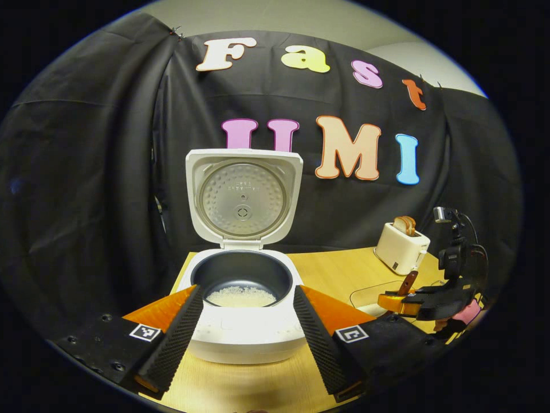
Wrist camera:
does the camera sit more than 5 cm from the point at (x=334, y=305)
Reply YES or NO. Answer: YES
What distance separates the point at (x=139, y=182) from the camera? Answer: Looks like 50.5 cm.
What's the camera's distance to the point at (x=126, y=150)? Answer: It's 43.2 cm away.
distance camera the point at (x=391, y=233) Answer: 61.0 cm, roughly.
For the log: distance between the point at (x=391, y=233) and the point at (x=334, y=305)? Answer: roughly 65.7 cm
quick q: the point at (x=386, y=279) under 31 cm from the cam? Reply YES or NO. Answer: NO
